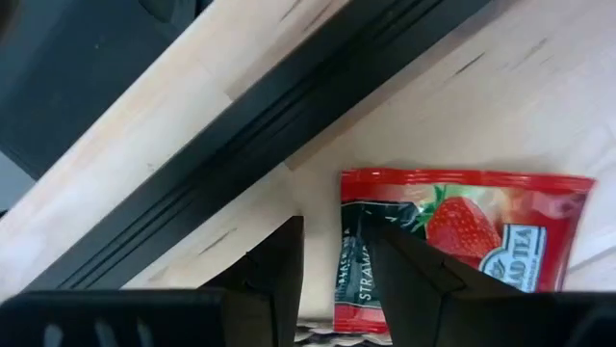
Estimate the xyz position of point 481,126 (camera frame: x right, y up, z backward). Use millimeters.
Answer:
(49, 14, -89)

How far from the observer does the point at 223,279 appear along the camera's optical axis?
2.47 inches

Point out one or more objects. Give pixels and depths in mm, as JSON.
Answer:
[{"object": "red strawberry sachet", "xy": [462, 245], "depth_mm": 93}]

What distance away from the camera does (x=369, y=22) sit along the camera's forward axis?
7.7 centimetres

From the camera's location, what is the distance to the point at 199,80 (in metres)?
0.086

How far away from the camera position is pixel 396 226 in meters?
0.096

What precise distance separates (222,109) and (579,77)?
0.097m

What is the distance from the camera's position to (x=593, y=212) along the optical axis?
9.6 cm

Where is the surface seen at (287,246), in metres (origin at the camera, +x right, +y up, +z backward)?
(-0.006, -0.018, -0.079)

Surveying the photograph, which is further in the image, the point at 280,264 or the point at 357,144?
the point at 357,144

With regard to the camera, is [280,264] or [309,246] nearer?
[280,264]

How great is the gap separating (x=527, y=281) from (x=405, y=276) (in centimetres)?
4.8

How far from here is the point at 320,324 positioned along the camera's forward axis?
11.6 cm

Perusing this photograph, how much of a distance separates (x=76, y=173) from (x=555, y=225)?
14.6 centimetres

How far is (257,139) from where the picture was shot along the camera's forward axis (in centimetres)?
9.0

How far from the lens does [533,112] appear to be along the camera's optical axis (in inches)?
3.41

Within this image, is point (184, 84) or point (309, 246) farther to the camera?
point (309, 246)

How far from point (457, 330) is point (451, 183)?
46 millimetres
